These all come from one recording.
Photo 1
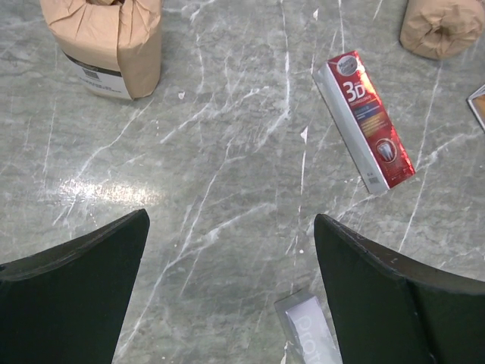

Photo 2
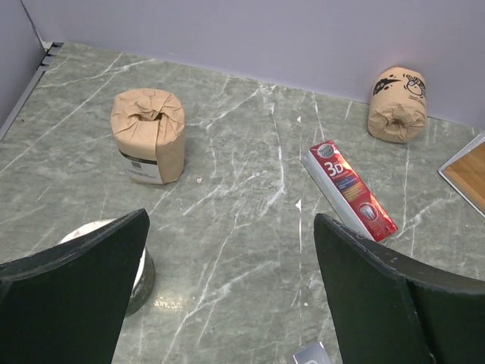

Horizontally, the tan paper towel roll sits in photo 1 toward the left.
